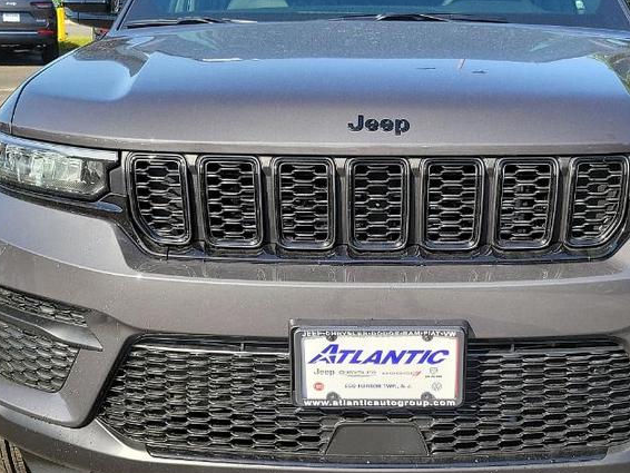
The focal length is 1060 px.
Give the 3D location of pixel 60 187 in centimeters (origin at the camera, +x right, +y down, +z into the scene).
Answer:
(-55, -11, 233)

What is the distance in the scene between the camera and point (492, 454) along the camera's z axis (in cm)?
224

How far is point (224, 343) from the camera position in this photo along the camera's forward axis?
2189 millimetres

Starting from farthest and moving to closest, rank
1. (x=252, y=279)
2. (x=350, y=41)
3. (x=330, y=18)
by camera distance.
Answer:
(x=330, y=18), (x=350, y=41), (x=252, y=279)

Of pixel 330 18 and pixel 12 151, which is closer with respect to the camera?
pixel 12 151

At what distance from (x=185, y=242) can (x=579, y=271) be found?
821 mm

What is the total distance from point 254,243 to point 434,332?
1.37 feet

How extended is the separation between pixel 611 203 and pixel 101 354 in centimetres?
112

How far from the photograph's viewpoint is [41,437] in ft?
7.75

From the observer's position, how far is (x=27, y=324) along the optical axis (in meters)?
2.34

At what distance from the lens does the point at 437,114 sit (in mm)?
2191

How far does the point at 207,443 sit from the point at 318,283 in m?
0.44

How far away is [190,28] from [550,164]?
4.72ft

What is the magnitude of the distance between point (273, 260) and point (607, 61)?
1065 mm

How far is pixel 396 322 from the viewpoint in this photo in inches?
83.5

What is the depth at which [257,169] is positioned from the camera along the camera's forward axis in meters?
2.19

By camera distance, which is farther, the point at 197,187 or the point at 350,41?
the point at 350,41

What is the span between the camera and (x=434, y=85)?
231cm

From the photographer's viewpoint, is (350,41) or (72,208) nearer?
(72,208)

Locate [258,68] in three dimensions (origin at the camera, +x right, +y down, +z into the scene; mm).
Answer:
(-131, -392, 2475)

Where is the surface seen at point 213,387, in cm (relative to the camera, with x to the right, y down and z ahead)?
(-21, 32, 223)

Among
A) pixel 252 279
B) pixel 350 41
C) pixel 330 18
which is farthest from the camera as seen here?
pixel 330 18

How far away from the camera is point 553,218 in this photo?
219cm
